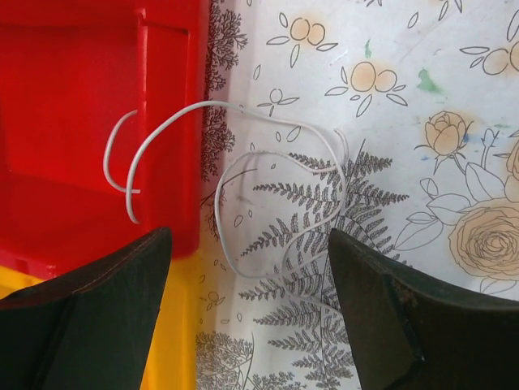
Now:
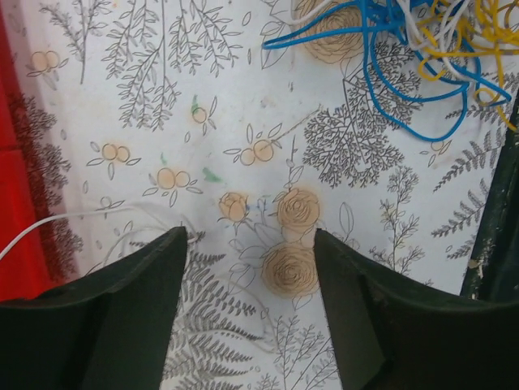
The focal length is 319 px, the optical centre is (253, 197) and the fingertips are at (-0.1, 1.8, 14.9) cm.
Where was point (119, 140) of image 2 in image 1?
[317, 14]
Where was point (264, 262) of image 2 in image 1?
[461, 219]
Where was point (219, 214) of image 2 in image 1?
[421, 139]
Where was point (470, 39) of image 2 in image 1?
out of view
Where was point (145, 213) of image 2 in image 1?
[321, 119]
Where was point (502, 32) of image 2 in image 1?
out of view
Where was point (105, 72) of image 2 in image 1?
out of view
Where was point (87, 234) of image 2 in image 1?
[243, 132]
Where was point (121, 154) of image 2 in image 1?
[313, 34]
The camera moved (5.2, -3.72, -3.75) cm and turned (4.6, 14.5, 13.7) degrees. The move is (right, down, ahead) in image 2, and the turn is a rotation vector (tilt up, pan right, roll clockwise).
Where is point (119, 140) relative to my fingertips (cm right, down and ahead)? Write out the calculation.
Match in image 1: (317, 14)
Lens distortion: small
Without the rotation = (317, 14) rotated by (-4.6, -14.5, -13.7) degrees = (195, 47)
Disparity in y = 47 - 140 = -93 px
Pixels from centre = 47 - 197 = -150 px
Depth = (focal length · move down - pixels from centre · move ahead) / disparity = (319 · (-3.72) - (-150) · (-3.75)) / (-93) = (-1186.68 - 562.5) / (-93) = -1749.18 / (-93) = 18.8 cm
Right of the camera = (x - centre x) · depth / focal length = (119 - 253) · 18.8 / 319 = -7.9 cm
Down from the camera = (y - centre y) · depth / focal length = (140 - 197) · 18.8 / 319 = -3.4 cm
Offset = (right, down, depth) - fingertips = (-7.9, -3.4, 18.8) - (-0.1, 1.8, 14.9) = (-7.8, -5.2, 3.9) cm
Would closing now pinch that exact spot? no
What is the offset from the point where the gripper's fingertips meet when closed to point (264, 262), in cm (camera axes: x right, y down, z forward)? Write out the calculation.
Match in image 1: (461, 219)
Lens distortion: small
Without the rotation = (461, 219) rotated by (-4.6, -14.5, -13.7) degrees = (364, 205)
Disparity in x = 364 - 264 = 100 px
Pixels from centre = 364 - 253 = 111 px
Depth = (focal length · move right - pixels from centre · move ahead) / disparity = (319 · 5.2 - 111 · (-3.75)) / 100 = (1658.8 - (-416.25)) / 100 = 2075.05 / 100 = 20.8 cm
Right of the camera = (x - centre x) · depth / focal length = (264 - 253) · 20.8 / 319 = 0.7 cm
Down from the camera = (y - centre y) · depth / focal length = (262 - 197) · 20.8 / 319 = 4.2 cm
Offset = (right, down, depth) - fingertips = (0.7, 4.2, 20.8) - (-0.1, 1.8, 14.9) = (0.8, 2.4, 5.9) cm
Would closing now pinch that exact spot? no
